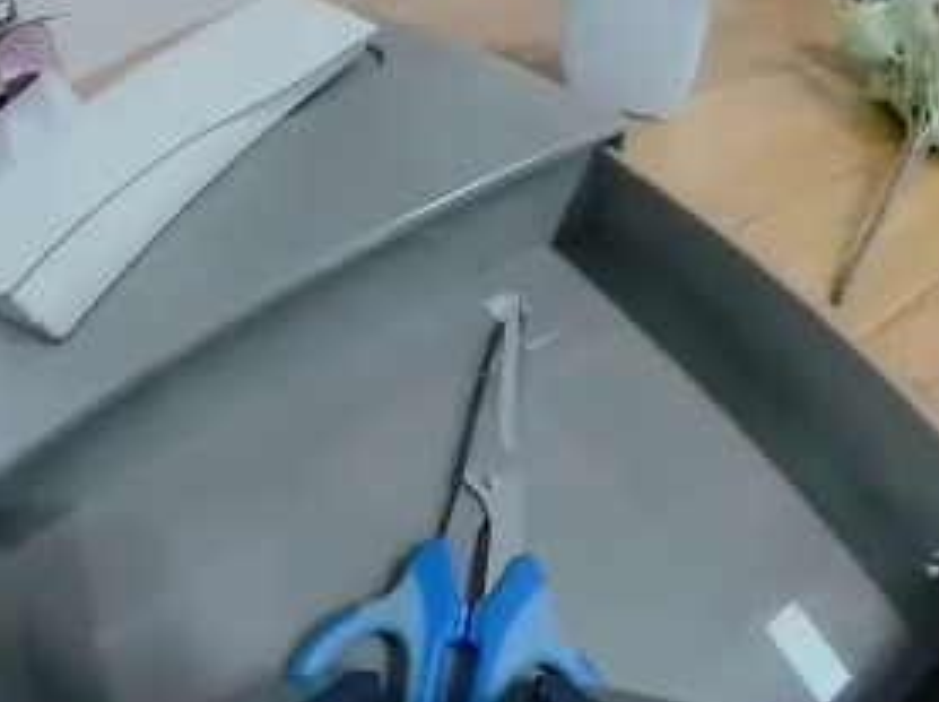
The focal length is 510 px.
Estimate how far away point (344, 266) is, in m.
0.12
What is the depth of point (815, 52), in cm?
27.0
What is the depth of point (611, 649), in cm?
10.8
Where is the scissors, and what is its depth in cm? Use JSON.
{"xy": [469, 591], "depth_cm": 11.4}
